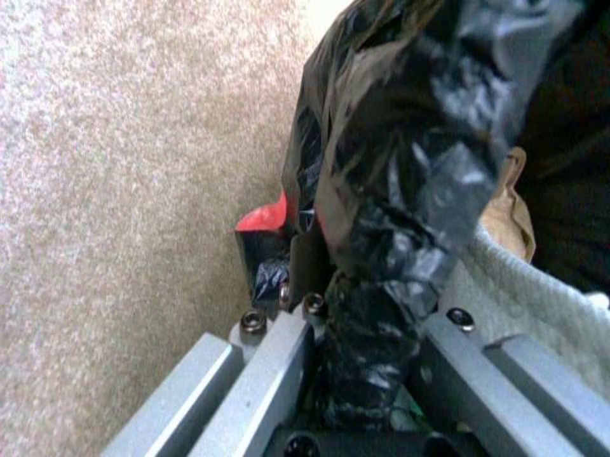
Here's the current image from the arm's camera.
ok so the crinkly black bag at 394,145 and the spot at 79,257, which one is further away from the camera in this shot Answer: That's the spot at 79,257.
